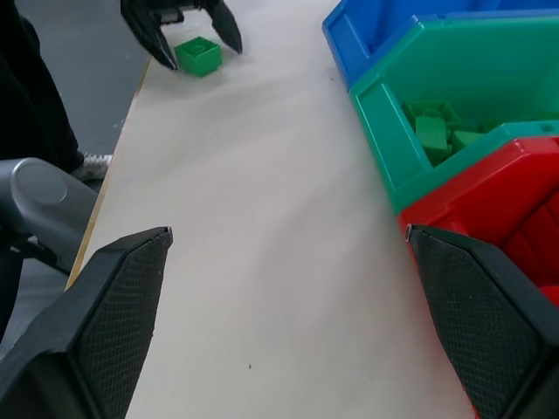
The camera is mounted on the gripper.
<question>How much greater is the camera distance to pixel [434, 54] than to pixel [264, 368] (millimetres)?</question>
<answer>68</answer>
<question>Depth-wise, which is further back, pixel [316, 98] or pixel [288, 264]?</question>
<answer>pixel [316, 98]</answer>
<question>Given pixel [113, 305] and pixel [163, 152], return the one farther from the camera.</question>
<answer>pixel [163, 152]</answer>
